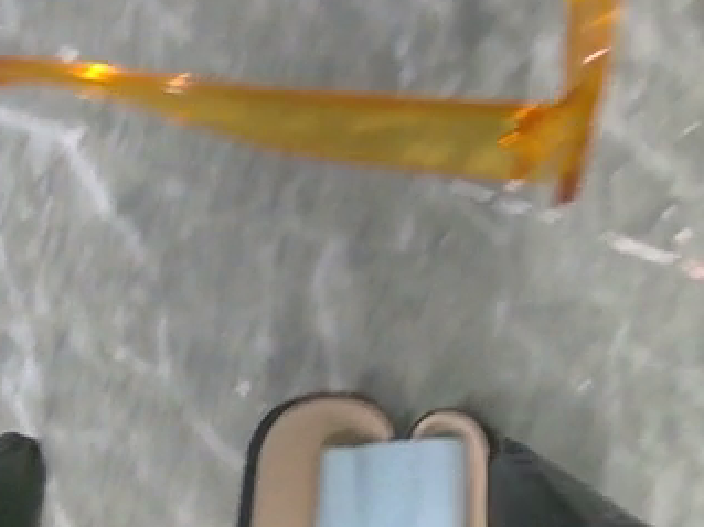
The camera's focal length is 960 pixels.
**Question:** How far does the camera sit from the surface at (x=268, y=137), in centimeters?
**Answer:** 37.8 cm

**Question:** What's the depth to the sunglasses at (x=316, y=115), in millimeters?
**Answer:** 372 mm

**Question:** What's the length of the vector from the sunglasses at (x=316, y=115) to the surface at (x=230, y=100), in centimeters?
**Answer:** 3.8 cm

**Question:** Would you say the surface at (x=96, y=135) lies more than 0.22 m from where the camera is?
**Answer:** yes

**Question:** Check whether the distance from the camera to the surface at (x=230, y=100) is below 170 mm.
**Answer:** no

